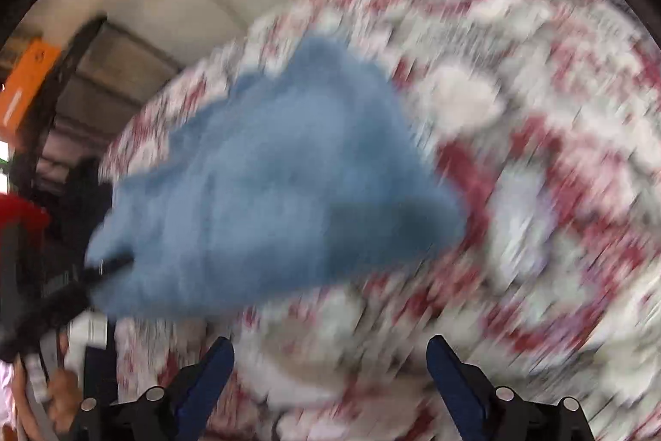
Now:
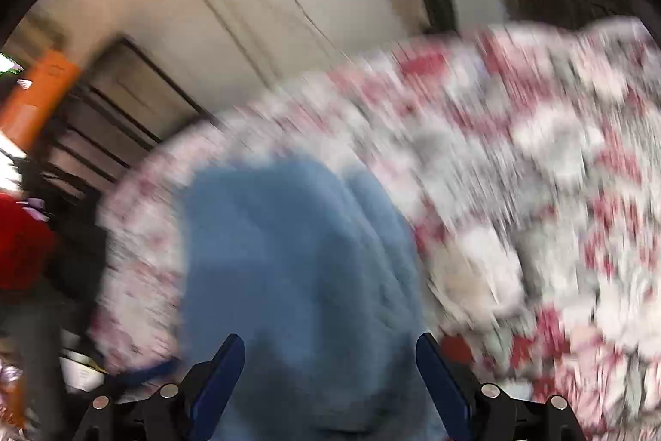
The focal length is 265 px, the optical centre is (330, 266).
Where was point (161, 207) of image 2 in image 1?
[162, 140]
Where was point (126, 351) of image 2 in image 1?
hidden
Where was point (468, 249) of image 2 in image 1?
[442, 81]
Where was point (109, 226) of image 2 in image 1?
[110, 178]
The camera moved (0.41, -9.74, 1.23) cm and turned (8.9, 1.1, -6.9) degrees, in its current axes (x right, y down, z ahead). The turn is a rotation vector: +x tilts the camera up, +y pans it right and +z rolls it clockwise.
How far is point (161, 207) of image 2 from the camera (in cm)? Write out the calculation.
Match in image 1: (162, 140)
Lens distortion: too large to triangulate
Depth by eye ≈ 34.9 cm
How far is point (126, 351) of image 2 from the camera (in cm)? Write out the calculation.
Match in image 1: hidden, so can't triangulate
Depth by eye ≈ 30.6 cm
